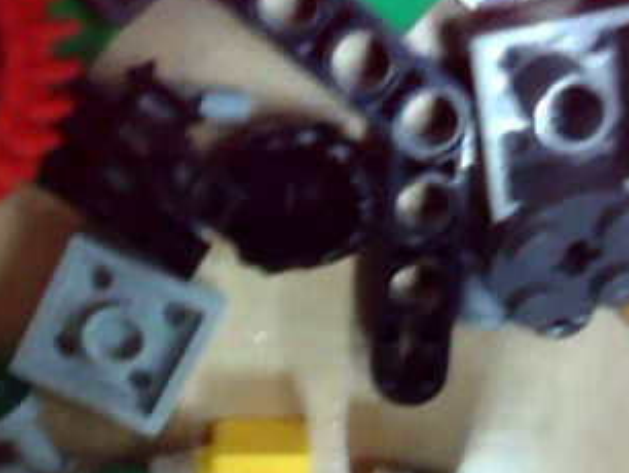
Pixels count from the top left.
sensor-to-point at (241, 142) distance (inches) = 3
distance camera to the point at (358, 340) (inches) = 4
lens-to-point at (619, 293) distance (inches) = 3
